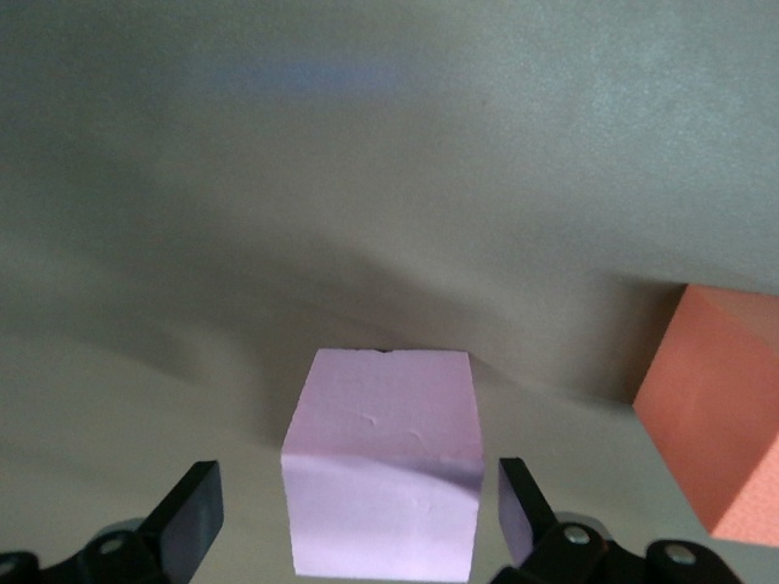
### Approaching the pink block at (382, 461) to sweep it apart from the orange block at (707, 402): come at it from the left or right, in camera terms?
right

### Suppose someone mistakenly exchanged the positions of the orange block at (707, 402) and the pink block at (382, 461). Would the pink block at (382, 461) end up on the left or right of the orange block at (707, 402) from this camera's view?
right

